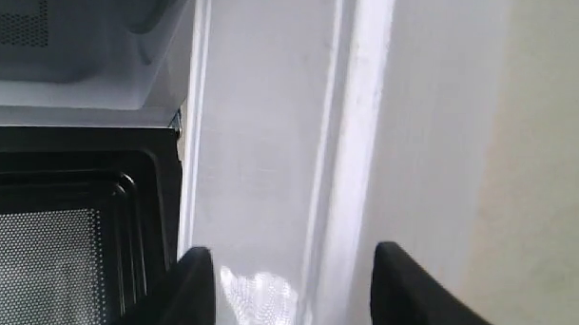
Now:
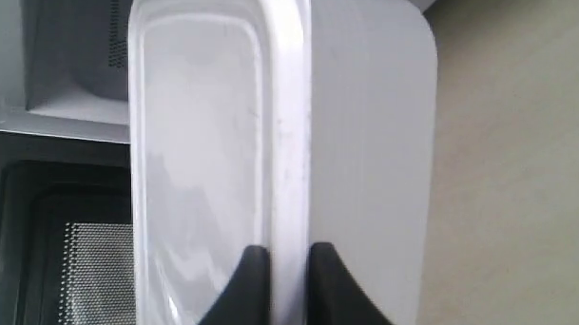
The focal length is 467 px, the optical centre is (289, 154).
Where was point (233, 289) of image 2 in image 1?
on the gripper
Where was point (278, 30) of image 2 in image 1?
moved
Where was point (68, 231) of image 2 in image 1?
out of view
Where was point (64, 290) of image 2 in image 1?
out of view
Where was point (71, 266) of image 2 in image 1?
out of view
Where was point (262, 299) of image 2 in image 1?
on the gripper
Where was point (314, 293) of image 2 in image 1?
on the gripper
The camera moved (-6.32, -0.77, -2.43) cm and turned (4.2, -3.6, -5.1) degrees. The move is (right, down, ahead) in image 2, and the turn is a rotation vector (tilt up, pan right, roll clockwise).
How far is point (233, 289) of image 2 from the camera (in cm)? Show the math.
In image 1: it moves with the camera, so can't triangulate
Estimated depth ≈ 9.3 cm
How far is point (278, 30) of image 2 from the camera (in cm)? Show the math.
In image 1: it moved, so can't triangulate
Estimated depth ≈ 10.9 cm
